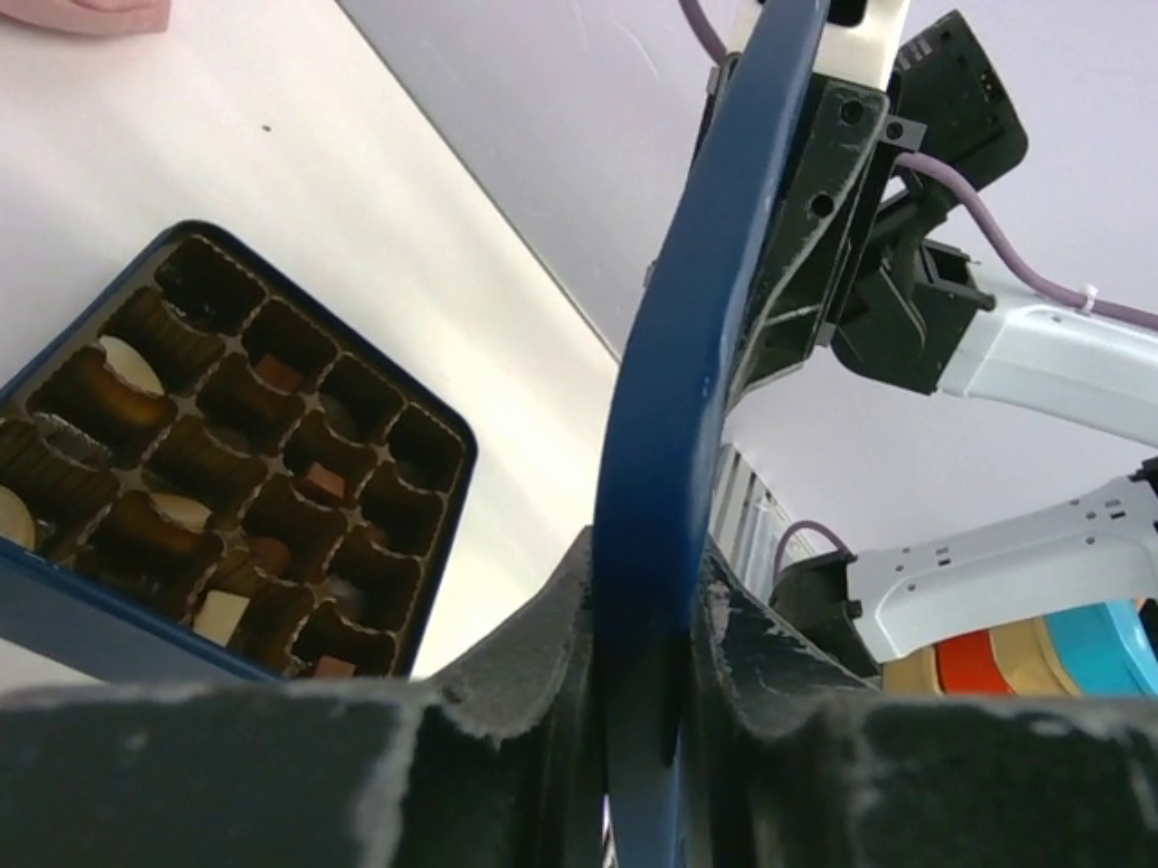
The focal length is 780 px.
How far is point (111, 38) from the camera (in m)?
0.435
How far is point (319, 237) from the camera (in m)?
0.496
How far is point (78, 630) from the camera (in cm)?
26.9
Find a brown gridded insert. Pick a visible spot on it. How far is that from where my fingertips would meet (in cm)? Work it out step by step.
Where the fingertips would meet: at (644, 534), depth ≈ 14.9 cm
Brown gridded insert: at (313, 462), depth ≈ 37.9 cm
Forward = object depth - fingertip depth = 37.9 - 14.9 = 23.0 cm
Right of the fingertips ≈ -16.4 cm
Down from the fingertips ≈ -0.6 cm
Distance = sqrt(forward^2 + right^2 + down^2) = sqrt(23.0^2 + (-16.4)^2 + (-0.6)^2) = 28.3 cm
